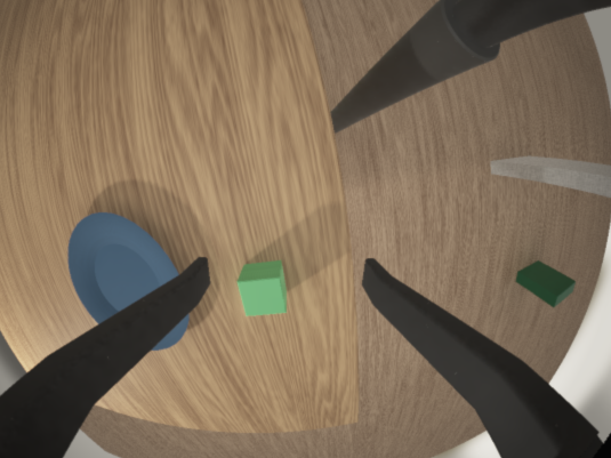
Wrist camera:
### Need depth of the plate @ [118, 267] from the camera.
about 22.0 centimetres

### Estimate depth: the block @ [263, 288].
about 19.9 centimetres

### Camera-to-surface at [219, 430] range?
about 32.4 centimetres

